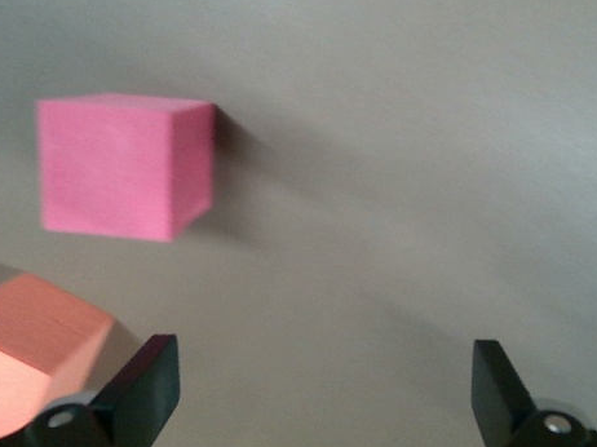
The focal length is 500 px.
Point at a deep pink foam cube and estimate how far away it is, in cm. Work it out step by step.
Pixel: (125, 158)
Endpoints: (40, 163), (212, 170)
Apparent size = √((212 − 40)² + (170 − 163)²) = 172 px
Real size ≈ 8.2 cm
Distance = focal length × real size / apparent size = 500 × 8.2 / 172 = 23.8 cm
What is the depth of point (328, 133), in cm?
27.4
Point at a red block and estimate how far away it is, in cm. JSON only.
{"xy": [22, 345], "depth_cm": 25.2}
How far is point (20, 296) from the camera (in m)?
0.280
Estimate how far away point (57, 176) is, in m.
0.224
